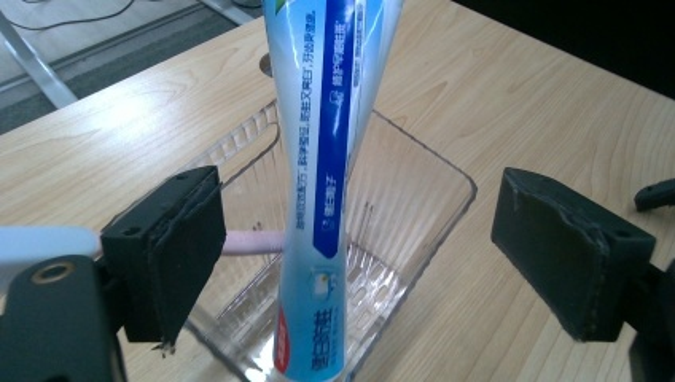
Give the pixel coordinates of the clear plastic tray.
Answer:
[414, 191]

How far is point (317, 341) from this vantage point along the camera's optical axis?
0.481ft

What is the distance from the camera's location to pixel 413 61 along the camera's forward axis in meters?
0.37

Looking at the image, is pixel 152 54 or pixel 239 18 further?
pixel 239 18

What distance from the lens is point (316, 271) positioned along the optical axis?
0.14 m

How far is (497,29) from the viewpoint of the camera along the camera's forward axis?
1.361ft

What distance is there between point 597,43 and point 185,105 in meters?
0.52

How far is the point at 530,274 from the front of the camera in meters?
0.09

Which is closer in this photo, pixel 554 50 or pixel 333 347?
pixel 333 347

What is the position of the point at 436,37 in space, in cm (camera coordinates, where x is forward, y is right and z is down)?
(39.6, 11.4, -17.7)

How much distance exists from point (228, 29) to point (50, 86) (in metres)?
0.64

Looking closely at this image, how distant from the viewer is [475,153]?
0.29 meters

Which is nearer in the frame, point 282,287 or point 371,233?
point 282,287

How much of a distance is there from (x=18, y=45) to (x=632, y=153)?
64.56 inches

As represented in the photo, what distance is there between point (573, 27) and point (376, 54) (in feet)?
1.56

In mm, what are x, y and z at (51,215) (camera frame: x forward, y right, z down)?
(238, -199, 17)

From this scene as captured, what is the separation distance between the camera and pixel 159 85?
0.32 meters

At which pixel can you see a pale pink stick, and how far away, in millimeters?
[253,241], 156 millimeters

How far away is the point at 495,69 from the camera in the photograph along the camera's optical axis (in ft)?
1.21
